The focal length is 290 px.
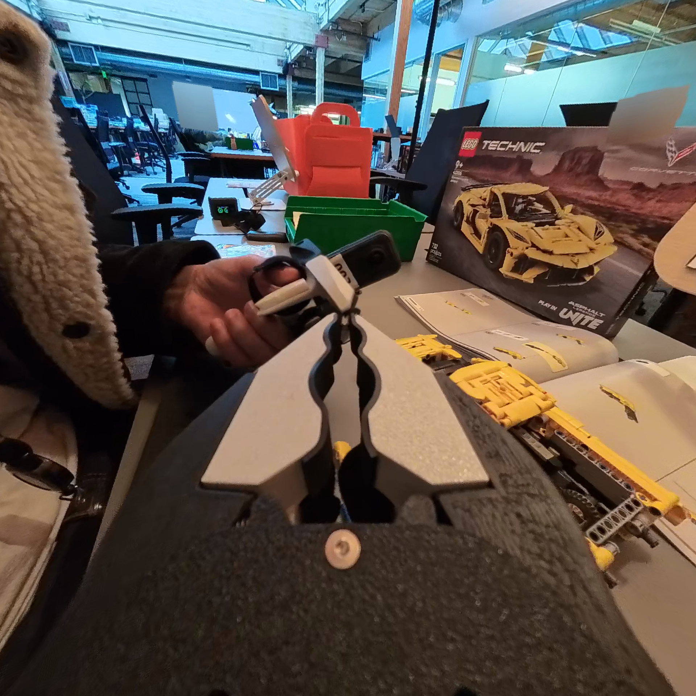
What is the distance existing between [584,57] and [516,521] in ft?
19.148

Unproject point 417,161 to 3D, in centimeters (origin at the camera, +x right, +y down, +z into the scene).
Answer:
(36.7, -98.4, 154.4)

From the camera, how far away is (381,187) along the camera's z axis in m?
3.866

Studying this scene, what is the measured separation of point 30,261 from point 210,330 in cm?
11.3

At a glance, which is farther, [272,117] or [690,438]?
[272,117]

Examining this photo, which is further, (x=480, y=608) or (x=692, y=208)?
(x=692, y=208)

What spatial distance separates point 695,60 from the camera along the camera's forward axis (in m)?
2.756

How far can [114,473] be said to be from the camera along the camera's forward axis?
0.246m

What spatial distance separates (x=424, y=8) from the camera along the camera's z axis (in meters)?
4.638

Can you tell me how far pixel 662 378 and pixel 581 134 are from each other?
34.9cm

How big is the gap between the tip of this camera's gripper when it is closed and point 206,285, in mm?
178

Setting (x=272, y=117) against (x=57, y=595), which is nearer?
(x=57, y=595)

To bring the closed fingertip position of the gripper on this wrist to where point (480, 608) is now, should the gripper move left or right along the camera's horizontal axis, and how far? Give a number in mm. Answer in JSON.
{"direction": "right", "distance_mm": 20}

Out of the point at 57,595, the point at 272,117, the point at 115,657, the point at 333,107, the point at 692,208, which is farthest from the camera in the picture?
the point at 333,107

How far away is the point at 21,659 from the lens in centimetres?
15.8

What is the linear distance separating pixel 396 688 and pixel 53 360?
11.69 inches

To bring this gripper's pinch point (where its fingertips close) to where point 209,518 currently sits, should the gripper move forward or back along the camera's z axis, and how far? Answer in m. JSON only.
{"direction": "back", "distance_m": 0.095}

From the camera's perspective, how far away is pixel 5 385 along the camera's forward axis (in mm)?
221

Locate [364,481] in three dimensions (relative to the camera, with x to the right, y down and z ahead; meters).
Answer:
(0.013, 0.103, 0.225)

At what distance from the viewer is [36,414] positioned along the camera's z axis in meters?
0.250

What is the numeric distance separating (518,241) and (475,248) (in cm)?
8.7

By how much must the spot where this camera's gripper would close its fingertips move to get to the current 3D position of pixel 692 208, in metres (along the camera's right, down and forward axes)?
(0.389, -0.141, 0.176)

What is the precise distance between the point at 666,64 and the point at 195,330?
16.663 ft

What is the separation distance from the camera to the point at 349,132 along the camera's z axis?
1.001 metres

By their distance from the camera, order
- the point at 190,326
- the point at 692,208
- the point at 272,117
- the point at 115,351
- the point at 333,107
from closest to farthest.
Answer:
the point at 115,351
the point at 190,326
the point at 692,208
the point at 272,117
the point at 333,107

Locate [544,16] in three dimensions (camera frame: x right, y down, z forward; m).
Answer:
(2.565, -4.329, 3.809)

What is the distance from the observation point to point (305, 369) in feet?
0.317
